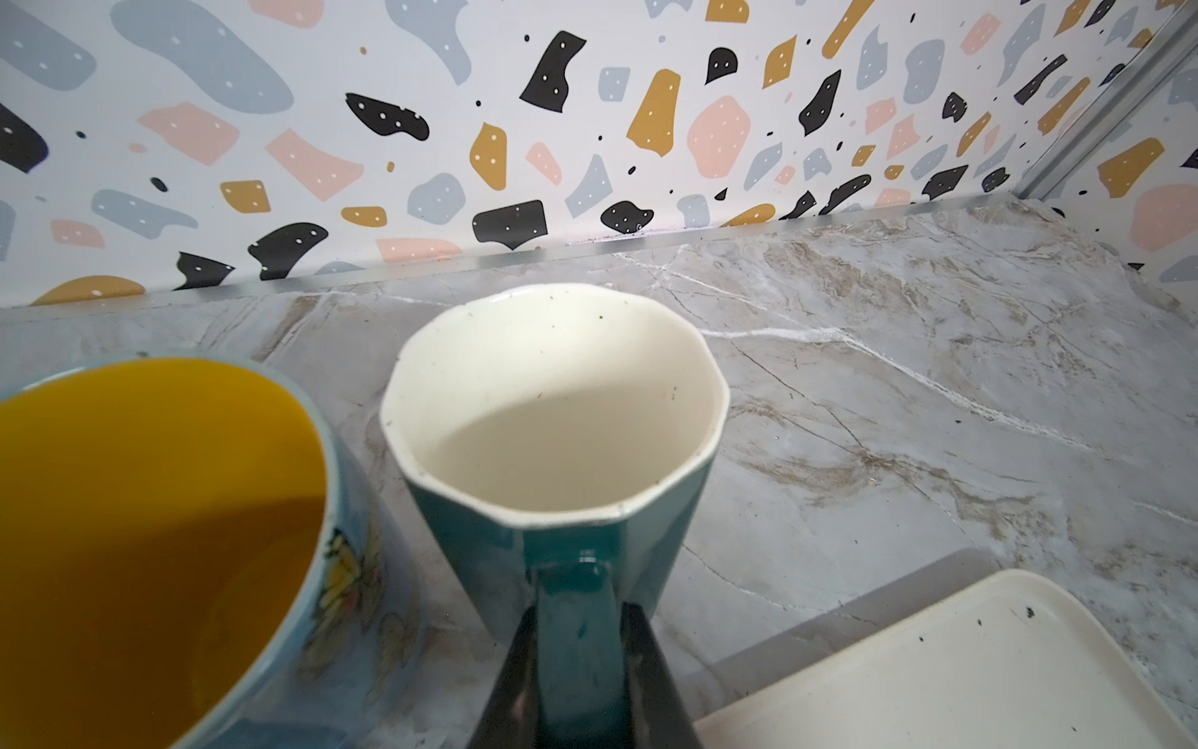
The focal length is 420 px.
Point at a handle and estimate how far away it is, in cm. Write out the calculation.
Position in the image: (580, 648)
Edge pixels: (537, 657), (623, 652)
Apparent size = sqrt((623 - 537)^2 + (657 - 652)^2) = 86 px
Real size: about 1.4 cm
Depth = focal length * real size / apparent size = 420 * 1.4 / 86 = 6.8 cm
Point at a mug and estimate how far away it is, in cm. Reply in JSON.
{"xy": [160, 472], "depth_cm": 11.7}
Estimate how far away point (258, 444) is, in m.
0.125
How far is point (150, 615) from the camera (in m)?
0.135
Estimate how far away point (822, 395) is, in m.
0.280
